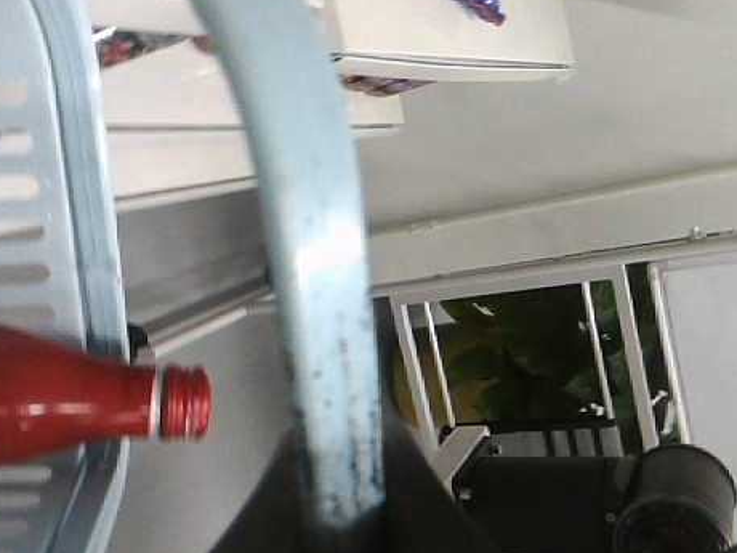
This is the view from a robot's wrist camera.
Relative to the camera, the light blue loop handle at (305, 238) sits at a depth of 3.3in.
The distance from the camera to point (322, 484) is 3.6in.
The z-distance from the camera to point (563, 218) is 59.3in.
